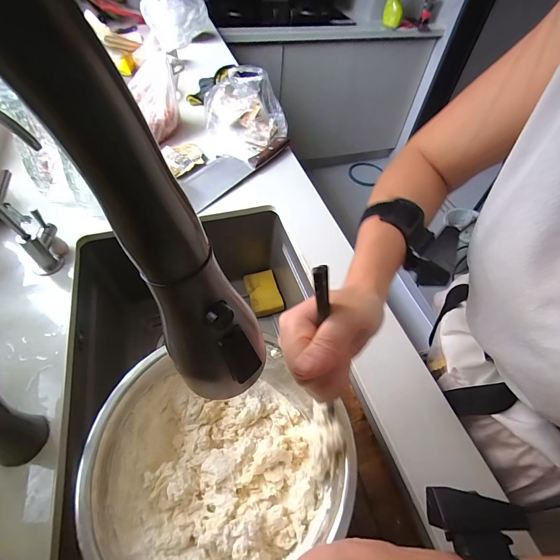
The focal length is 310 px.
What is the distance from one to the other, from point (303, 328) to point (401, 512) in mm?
298

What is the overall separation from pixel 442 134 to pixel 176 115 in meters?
0.61

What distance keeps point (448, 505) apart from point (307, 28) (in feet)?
6.51

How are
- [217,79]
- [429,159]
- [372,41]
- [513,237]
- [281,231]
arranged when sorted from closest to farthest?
[513,237]
[429,159]
[281,231]
[217,79]
[372,41]

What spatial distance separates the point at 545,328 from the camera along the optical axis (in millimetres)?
202

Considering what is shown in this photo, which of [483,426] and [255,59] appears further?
[255,59]

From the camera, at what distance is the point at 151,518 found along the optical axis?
0.984 ft

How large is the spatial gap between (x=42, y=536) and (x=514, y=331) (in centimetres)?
47.8

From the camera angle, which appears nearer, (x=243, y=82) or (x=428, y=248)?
(x=428, y=248)

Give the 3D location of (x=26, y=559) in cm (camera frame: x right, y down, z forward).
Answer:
(-24.8, 27.3, 30.4)

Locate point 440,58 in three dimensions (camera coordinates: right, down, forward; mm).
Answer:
(948, -1303, 1831)

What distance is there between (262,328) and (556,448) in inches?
19.36

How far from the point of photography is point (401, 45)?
6.010 ft

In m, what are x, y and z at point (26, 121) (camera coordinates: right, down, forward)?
(-0.382, -0.240, 0.469)

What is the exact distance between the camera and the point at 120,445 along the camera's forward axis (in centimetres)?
31.9

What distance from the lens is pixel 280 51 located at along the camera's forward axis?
1.48 meters

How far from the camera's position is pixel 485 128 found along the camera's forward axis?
288 millimetres

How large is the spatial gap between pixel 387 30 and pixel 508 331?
6.929ft

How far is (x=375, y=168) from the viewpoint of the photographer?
6.668 feet

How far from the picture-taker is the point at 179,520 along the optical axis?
30.6 centimetres

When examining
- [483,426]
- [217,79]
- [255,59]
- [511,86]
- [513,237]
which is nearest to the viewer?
[513,237]

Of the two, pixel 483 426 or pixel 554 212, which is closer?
pixel 554 212

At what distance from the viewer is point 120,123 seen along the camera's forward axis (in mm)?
80
